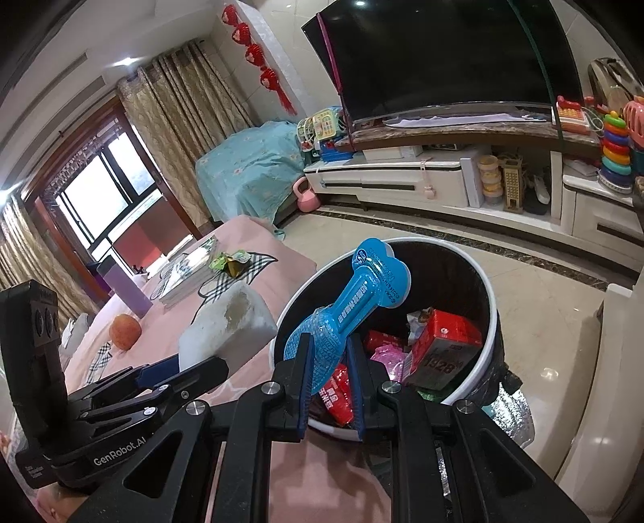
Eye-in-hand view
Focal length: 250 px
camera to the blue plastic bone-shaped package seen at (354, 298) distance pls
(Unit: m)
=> 0.117 m
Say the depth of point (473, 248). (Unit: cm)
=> 85.6 cm
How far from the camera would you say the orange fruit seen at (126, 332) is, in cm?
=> 43.6 cm
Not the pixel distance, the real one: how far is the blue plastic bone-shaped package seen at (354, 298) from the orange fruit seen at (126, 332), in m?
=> 0.601 m
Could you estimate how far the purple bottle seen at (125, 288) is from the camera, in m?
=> 0.497 m
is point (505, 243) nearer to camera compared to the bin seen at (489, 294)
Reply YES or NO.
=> NO
